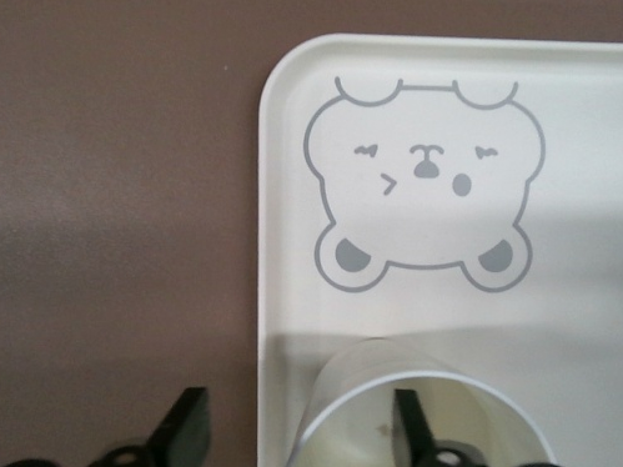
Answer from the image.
> Depth reading at point [460, 320]? Use inches. Leave out the unit.
8.1
> Which is nearer to the camera, would you say: point [531, 185] or point [400, 363]?
point [400, 363]
> Tell me the distance between the camera and point [475, 4]. Use inches. Leave out the unit.
8.2
> Find the distance between point [400, 363] and point [531, 185]. Use inches. Leave out the unit.
4.0
> What's the distance from my viewpoint to point [382, 63]? Use inches. Leave out the unit.
8.0
> What's the range from the camera to point [622, 351]? Use inches. Leave out the unit.
8.1
> Tell me how far into the scene point [336, 166] sits, measured from the camera. Use inches. Leave out the unit.
8.0
